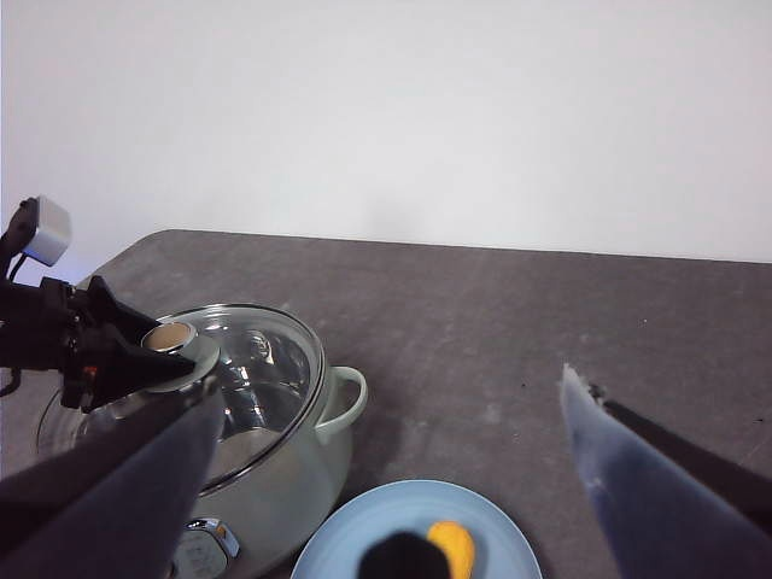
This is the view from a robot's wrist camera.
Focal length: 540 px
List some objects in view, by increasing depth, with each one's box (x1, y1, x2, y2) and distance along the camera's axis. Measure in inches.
1. gray cooking pot: [37, 304, 368, 579]; 16.2 in
2. yellow toy food: [427, 521, 475, 579]; 16.6 in
3. blue plate: [292, 480, 542, 579]; 18.1 in

